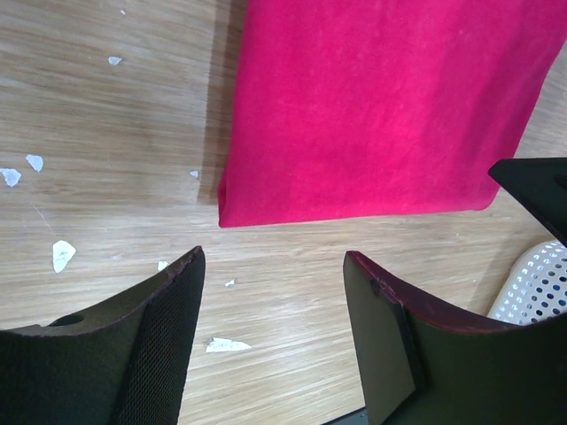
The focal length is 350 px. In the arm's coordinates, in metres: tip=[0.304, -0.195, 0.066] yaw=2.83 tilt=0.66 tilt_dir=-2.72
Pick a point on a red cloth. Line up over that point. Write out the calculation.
Red cloth: pixel (378, 106)
Going straight down, the gripper lands at: (239, 221)
Error right in the picture ≈ 0.087 m
Error up in the picture ≈ 0.051 m
Picture right, in the arm's axes = (cos(yaw), sin(yaw)) = (cos(2.83), sin(2.83)) = (-0.952, 0.307)
Picture up, in the arm's axes = (-sin(yaw), cos(yaw)) = (-0.307, -0.952)
Move = error right × picture right + error up × picture up = 0.087 × (-0.952, 0.307) + 0.051 × (-0.307, -0.952) = (-0.098, -0.022) m
New position = tip + move = (0.304, -0.195) + (-0.098, -0.022) = (0.206, -0.217) m
Distance to move = √((-0.098)² + (-0.022)²) = 0.100 m
Already lined up (within 0.02 m)? 0.100 ≥ 0.02, so no
